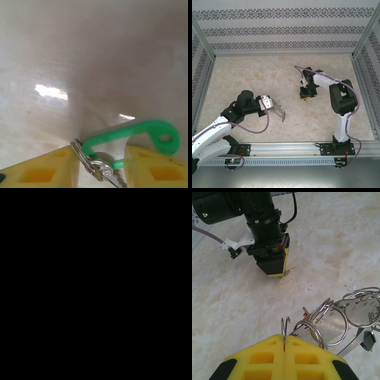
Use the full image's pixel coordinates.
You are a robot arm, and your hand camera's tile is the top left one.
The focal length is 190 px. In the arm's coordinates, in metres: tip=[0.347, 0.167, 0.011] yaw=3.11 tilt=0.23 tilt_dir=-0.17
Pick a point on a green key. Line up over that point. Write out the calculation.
Green key: at (135, 130)
Going straight down, the gripper lands at: (104, 149)
Gap right in the image ≈ 0.015 m
Gap up in the image ≈ 0.015 m
Image right, in the arm's axes = (cos(yaw), sin(yaw)) = (cos(3.11), sin(3.11)) = (-1.000, 0.032)
Image up, in the arm's axes = (-sin(yaw), cos(yaw)) = (-0.032, -1.000)
Move = gap right · image right + gap up · image up = 0.015 · (-1.000, 0.032) + 0.015 · (-0.032, -1.000) = (-0.015, -0.015) m
New position = tip + move = (0.347, 0.167) + (-0.015, -0.015) = (0.332, 0.152) m
Length of the move = √((-0.015)² + (-0.015)²) = 0.021 m
Lined up to begin with (within 0.02 m)? 0.021 ≥ 0.02, so no
